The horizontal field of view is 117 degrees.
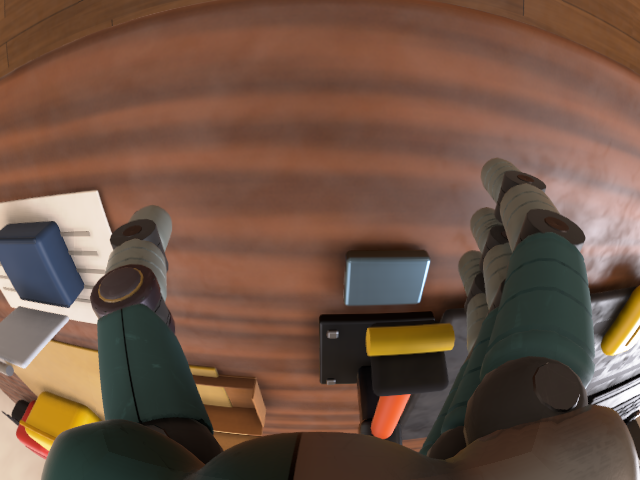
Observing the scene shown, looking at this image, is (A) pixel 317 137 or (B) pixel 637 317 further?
(B) pixel 637 317

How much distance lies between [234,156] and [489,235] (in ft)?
0.64

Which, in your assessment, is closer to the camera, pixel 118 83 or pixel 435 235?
pixel 118 83

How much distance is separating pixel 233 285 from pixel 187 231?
7.5 centimetres

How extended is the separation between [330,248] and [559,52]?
282 mm

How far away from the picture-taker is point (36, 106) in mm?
199

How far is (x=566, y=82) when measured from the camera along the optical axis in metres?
0.19

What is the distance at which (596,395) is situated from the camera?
490 mm

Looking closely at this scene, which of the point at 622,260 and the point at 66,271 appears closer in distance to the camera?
the point at 66,271

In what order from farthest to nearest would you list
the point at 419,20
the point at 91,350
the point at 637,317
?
the point at 91,350 > the point at 637,317 > the point at 419,20

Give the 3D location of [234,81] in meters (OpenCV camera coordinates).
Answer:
(-0.064, -0.119, 0.208)

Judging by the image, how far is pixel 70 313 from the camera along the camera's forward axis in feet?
1.14

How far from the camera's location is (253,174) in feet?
0.82

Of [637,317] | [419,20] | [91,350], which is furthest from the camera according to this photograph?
[91,350]

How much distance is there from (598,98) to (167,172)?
413mm

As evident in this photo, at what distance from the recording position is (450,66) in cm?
19.9

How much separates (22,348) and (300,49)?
1.308 feet

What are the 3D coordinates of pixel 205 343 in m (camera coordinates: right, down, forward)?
(-0.148, 0.133, 0.370)

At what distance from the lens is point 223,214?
0.884 ft

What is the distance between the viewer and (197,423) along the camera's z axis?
0.08m

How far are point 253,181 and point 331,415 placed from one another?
1.378 ft

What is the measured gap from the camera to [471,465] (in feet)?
0.13

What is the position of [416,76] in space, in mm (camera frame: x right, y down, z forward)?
(72, -122, 205)
